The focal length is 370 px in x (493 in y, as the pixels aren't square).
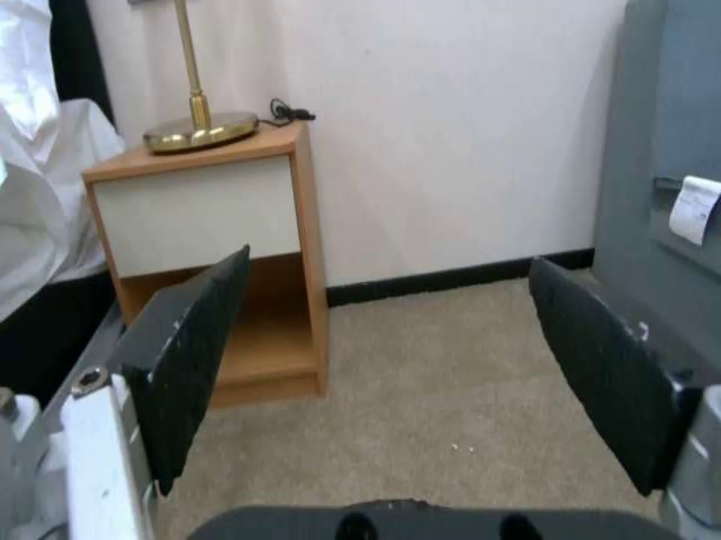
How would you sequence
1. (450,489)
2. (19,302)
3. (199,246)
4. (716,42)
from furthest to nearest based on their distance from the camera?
(716,42)
(199,246)
(450,489)
(19,302)

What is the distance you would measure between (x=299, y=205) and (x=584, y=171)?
2.834 feet

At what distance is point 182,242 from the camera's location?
717mm

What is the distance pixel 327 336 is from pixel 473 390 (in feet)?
1.249

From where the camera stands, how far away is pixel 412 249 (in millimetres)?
1108

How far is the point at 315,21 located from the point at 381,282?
57.4 cm

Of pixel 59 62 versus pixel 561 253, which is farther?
pixel 561 253

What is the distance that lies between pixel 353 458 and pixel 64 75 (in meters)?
0.928

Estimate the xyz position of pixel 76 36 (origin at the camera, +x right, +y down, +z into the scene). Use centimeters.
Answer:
(-67.7, -42.2, 87.0)

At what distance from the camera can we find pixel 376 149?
1022 mm

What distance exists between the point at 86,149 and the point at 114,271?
260 mm

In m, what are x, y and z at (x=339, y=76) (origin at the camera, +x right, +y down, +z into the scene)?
(-0.050, -0.385, 0.965)

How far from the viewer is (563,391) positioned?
78.6 centimetres

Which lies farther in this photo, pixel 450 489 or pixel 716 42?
pixel 716 42

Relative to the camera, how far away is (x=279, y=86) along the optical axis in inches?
38.02

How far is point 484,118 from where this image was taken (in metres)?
1.010

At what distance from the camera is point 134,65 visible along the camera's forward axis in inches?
36.65

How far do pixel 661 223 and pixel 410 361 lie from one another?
0.609 metres

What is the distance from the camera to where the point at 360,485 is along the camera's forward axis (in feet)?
2.183

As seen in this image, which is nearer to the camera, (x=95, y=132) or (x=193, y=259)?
(x=193, y=259)

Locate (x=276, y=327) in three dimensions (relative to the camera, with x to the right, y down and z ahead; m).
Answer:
(-0.215, 0.113, 0.951)

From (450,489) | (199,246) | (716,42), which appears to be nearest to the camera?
(450,489)

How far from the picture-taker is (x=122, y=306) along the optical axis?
0.747m
